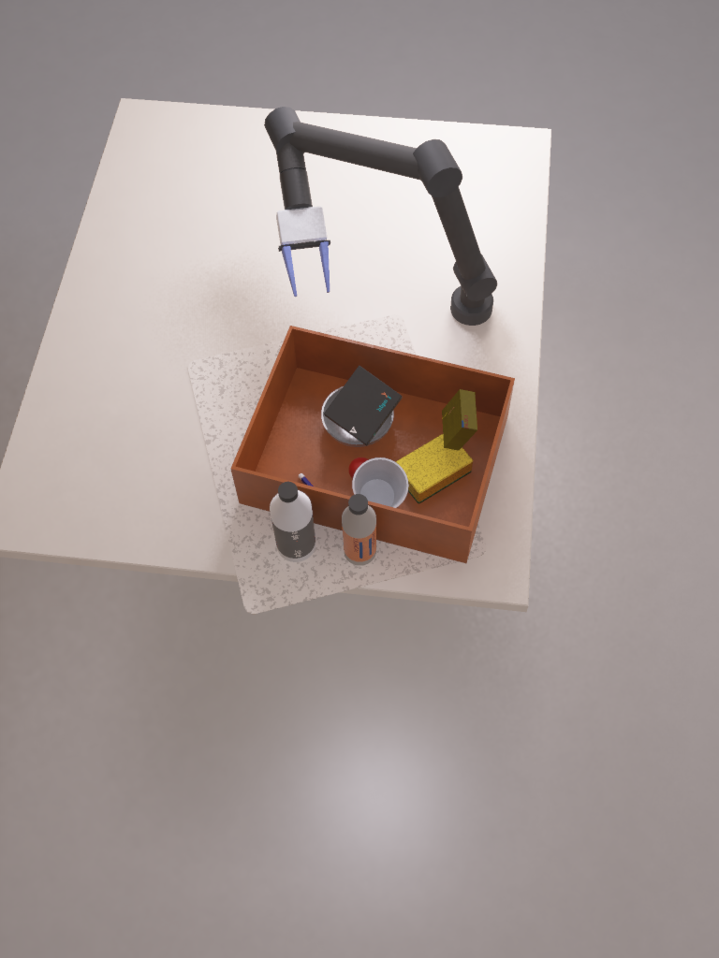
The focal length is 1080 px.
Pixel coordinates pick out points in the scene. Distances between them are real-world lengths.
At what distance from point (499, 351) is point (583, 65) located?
1.94 metres

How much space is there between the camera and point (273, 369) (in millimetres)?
1842

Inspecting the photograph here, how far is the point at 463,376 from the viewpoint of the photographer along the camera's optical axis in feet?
6.08

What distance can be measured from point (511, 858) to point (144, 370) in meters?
1.29

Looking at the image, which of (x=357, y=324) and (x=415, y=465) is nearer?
(x=415, y=465)

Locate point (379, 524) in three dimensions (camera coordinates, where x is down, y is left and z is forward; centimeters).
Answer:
(7.4, -3.3, 176.1)

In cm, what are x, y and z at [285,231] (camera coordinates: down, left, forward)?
(-41.8, 12.6, 182.9)

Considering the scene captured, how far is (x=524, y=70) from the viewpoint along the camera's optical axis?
11.539 ft

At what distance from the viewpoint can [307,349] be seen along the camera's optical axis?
1.92 metres

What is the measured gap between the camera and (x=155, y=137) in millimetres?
2288

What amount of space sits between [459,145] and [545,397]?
0.85 metres

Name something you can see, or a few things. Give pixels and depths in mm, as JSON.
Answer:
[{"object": "bottle", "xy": [292, 523], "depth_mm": 1679}, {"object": "sponge", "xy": [433, 469], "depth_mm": 1830}]

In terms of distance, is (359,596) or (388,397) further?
(359,596)

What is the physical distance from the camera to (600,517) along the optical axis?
271.6 cm

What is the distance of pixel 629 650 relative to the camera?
8.347 ft

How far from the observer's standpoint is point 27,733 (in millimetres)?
2473

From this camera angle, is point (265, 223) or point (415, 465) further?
point (265, 223)

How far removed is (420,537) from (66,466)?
2.093 ft
